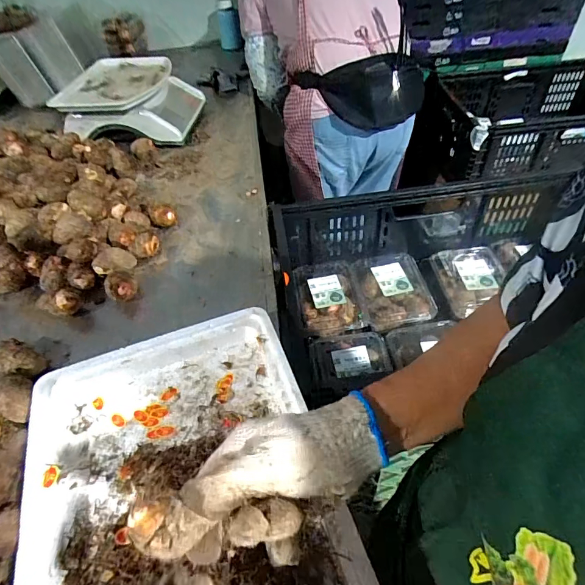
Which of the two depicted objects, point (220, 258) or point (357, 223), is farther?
point (357, 223)

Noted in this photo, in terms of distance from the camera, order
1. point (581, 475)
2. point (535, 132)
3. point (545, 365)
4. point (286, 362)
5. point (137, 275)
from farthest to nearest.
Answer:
point (535, 132), point (137, 275), point (286, 362), point (545, 365), point (581, 475)

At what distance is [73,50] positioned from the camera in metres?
1.05

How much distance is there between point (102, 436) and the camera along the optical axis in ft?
1.53

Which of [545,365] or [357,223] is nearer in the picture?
[545,365]

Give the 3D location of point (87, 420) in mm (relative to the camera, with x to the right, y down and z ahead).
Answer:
(-248, 154, 480)

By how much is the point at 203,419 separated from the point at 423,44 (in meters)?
1.14

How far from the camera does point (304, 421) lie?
27.8cm

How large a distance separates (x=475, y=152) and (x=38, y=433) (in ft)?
3.59

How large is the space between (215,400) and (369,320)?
0.37 meters

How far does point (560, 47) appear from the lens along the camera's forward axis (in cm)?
120.0

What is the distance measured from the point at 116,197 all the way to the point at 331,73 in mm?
526

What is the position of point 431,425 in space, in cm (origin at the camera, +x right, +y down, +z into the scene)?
(10.7, 10.2, 30.5)

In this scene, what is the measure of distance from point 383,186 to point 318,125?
1.093 ft

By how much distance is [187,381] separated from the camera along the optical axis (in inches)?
19.92

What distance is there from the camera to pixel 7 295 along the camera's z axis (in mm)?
656

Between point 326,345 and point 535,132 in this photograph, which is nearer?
point 326,345

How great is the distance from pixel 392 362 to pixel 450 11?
3.285 feet

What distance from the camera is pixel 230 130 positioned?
0.96 meters

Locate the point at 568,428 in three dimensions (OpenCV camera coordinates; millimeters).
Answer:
(136, 67, 195)

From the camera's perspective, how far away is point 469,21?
112.3 cm

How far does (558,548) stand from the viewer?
183mm

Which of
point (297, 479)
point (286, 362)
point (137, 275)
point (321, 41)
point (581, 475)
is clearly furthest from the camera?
point (321, 41)
